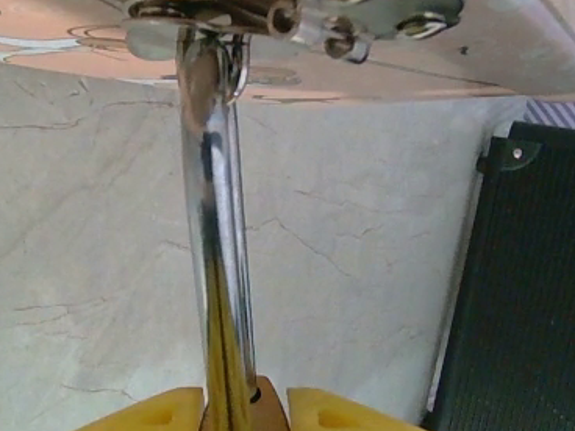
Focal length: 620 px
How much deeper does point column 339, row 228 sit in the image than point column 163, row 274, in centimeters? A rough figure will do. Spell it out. Ten centimetres
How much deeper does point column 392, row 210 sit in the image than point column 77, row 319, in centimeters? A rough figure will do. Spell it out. Nineteen centimetres
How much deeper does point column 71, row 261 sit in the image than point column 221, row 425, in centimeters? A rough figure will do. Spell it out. Ten centimetres
